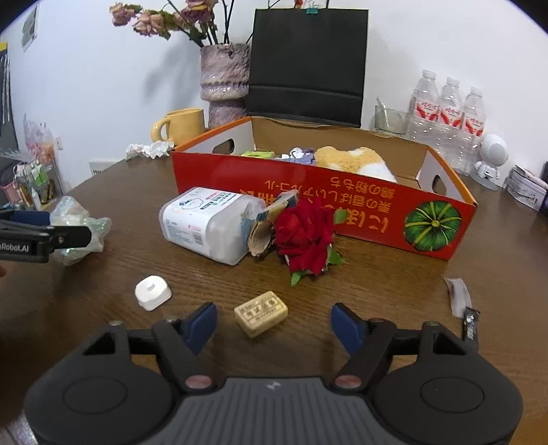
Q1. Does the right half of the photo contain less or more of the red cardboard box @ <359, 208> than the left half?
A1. More.

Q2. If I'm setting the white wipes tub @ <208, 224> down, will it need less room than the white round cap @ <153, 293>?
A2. No.

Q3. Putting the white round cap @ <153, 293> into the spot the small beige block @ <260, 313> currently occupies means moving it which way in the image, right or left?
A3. Right.

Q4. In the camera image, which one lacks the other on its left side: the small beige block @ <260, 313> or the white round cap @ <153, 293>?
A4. The white round cap.

